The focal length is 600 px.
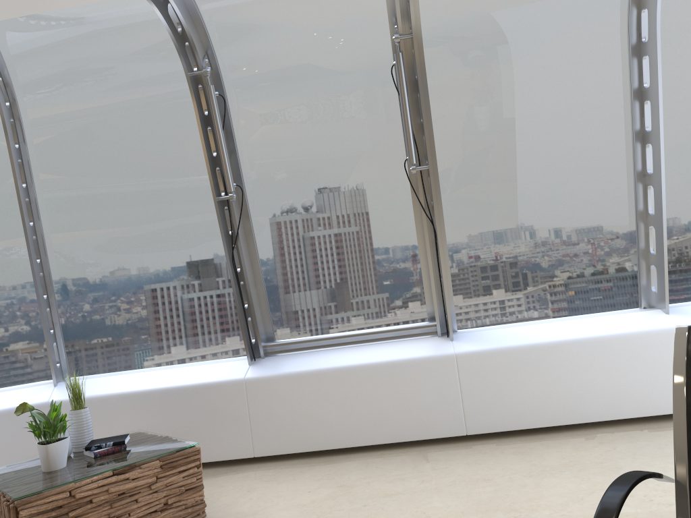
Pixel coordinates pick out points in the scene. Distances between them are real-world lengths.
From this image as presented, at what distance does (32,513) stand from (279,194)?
2.62 m

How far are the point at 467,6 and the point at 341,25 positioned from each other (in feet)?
2.82

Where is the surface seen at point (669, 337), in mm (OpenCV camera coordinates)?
(2203, 534, 4067)

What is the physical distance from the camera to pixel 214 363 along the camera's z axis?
4.77 m

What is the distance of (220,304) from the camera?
15.8ft

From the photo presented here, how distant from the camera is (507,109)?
14.1 feet

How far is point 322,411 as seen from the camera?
4.31m

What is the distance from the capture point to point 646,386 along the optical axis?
160 inches

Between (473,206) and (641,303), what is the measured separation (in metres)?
1.49

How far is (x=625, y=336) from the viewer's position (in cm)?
410

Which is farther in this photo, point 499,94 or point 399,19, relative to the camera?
point 499,94

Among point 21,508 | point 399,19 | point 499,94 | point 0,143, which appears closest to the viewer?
point 21,508

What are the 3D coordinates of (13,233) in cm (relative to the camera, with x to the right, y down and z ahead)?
(-261, -20, 471)

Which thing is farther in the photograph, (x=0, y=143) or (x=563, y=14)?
(x=0, y=143)

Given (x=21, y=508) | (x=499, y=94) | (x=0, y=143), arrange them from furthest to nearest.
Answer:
(x=0, y=143)
(x=499, y=94)
(x=21, y=508)

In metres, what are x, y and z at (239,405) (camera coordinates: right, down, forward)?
(-0.78, 1.07, 4.38)

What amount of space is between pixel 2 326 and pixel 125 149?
176 centimetres

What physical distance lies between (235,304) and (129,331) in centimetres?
93

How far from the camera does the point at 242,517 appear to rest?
3.33 metres

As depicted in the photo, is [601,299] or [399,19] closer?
[399,19]

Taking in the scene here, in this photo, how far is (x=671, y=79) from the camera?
417 centimetres

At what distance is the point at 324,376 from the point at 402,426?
660mm

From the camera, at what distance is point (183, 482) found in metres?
3.32
